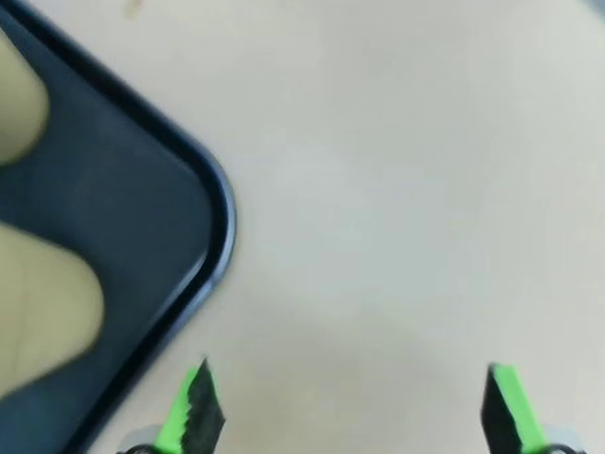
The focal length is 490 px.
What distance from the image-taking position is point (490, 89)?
296 millimetres

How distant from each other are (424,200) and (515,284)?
0.261 ft

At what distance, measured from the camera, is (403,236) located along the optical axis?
28.1 cm

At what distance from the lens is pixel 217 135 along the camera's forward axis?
281mm

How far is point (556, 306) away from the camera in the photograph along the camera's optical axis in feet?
0.93

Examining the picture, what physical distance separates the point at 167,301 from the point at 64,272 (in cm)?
6.6

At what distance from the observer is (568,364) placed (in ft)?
0.91

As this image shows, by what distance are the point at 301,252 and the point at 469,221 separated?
0.10 m

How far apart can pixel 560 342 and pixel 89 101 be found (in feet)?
1.10

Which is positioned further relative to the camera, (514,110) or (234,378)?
(514,110)

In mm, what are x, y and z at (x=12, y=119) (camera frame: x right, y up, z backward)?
(-163, 60, -235)

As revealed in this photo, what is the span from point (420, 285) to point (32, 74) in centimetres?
26.7

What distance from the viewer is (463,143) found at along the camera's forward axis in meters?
0.29

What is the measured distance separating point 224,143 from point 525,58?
0.698 ft

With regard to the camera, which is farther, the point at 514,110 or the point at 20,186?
the point at 514,110

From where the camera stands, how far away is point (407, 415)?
0.884 feet

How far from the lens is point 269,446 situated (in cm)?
26.3

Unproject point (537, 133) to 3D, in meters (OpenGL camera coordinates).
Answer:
(0.156, 0.064, -0.295)

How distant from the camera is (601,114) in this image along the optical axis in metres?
0.30

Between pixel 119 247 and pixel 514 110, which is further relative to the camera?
pixel 514 110

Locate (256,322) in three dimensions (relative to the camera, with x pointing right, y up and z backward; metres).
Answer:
(-0.027, -0.053, -0.270)
